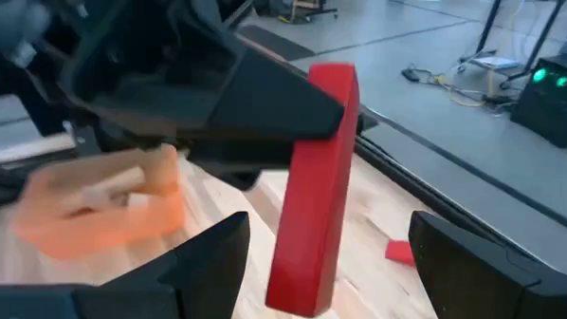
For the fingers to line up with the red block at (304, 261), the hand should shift 0.9 centimetres to the left.
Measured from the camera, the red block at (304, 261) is 8.4 centimetres away.
